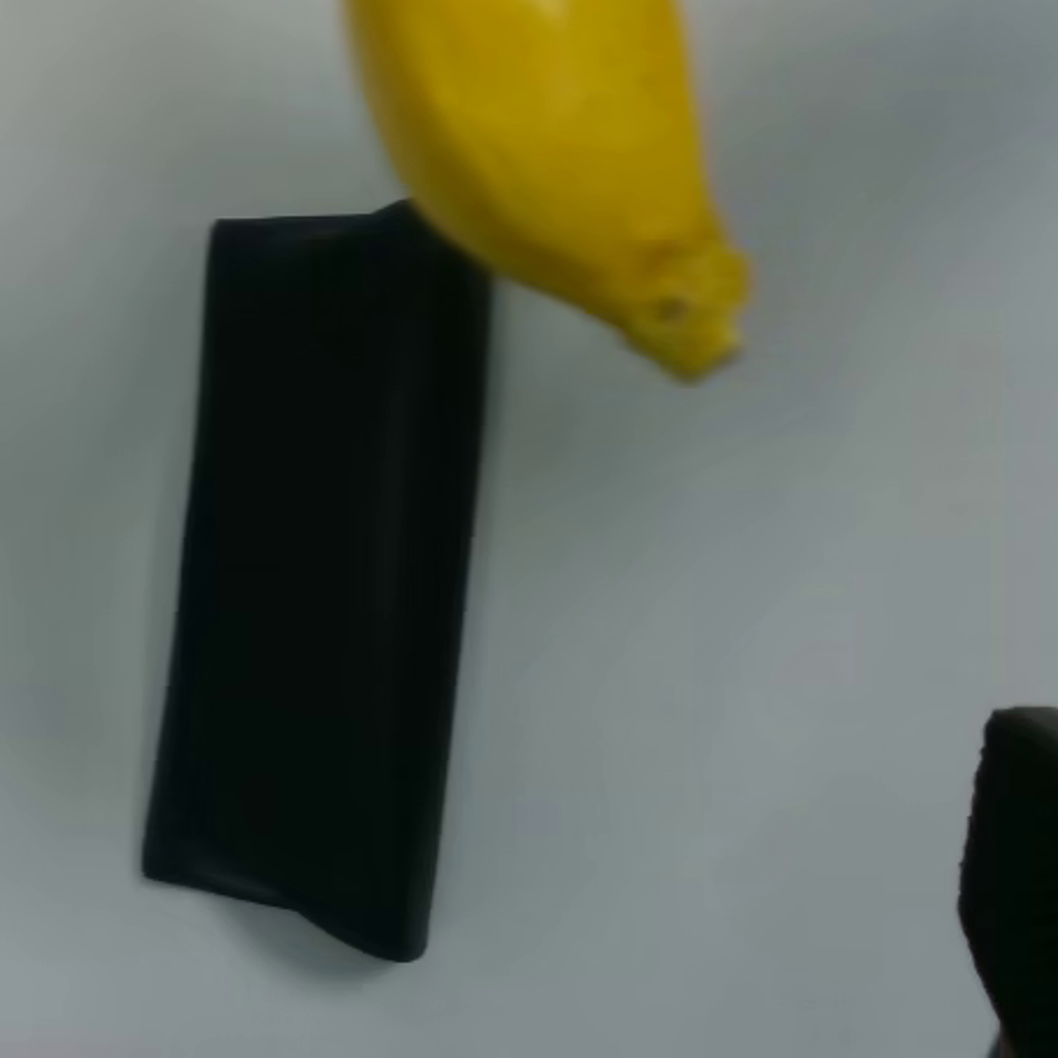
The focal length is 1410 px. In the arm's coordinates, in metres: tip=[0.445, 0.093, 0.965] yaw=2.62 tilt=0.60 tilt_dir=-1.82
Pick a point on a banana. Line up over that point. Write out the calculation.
Banana: at (566, 133)
Going straight down, the gripper lands at: (557, 760)
Gap right in the image: about 0.014 m
Gap up in the image: about 0.080 m
Image right, in the arm's axes = (cos(yaw), sin(yaw)) = (cos(2.62), sin(2.62)) = (-0.867, 0.498)
Image up, in the arm's axes = (-sin(yaw), cos(yaw)) = (-0.498, -0.867)
Move = gap right * image right + gap up * image up = 0.014 * (-0.867, 0.498) + 0.080 * (-0.498, -0.867) = (-0.052, -0.062) m
Goal = tip + move = (0.445, 0.093) + (-0.052, -0.062) = (0.393, 0.031) m
Distance to move = sqrt((-0.052)^2 + (-0.062)^2) = 0.081 m
Already lined up (within 0.02 m)? 0.081 >= 0.02, so no
